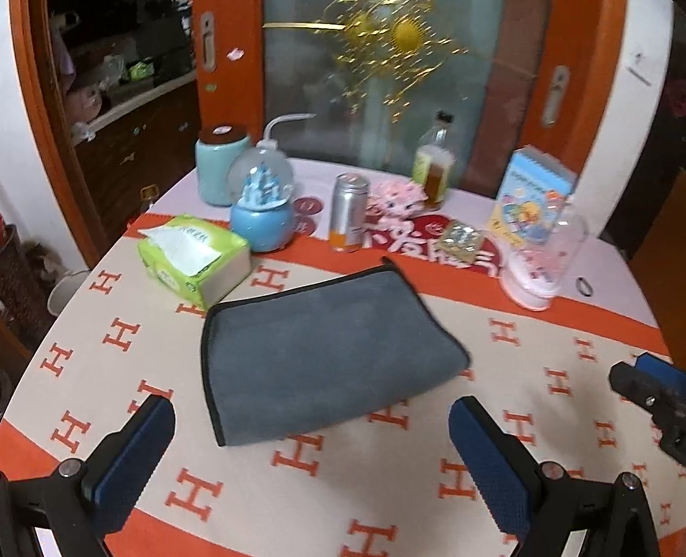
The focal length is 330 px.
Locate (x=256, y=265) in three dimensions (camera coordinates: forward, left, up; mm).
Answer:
(470, 126, 20)

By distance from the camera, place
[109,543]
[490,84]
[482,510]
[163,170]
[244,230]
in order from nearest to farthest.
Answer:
[109,543], [482,510], [244,230], [490,84], [163,170]

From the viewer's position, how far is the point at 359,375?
348 mm

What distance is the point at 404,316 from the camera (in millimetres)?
416

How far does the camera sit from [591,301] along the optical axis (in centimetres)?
51.8

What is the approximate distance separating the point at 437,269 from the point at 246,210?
1.000 ft

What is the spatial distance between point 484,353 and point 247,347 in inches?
12.05

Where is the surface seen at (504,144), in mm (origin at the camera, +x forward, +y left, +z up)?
(683, -396, 327)

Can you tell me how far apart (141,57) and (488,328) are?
8.216ft

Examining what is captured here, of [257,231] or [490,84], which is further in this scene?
[490,84]

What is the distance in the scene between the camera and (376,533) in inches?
9.44

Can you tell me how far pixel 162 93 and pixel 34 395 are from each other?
5.534 ft

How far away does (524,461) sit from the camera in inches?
2.79

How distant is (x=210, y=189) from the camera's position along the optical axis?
0.543 m

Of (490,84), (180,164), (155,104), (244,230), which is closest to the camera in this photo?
(244,230)

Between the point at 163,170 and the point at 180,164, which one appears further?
the point at 180,164

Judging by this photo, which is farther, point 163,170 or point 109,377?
point 163,170

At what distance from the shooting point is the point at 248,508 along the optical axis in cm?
24.2

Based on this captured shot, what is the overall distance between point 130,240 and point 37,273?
104.1cm

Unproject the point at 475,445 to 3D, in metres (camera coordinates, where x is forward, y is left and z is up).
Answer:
(0.090, -0.044, -0.052)

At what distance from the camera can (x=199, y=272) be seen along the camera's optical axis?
1.195 ft

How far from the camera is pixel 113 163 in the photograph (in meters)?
1.148

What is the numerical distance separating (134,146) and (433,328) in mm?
1573
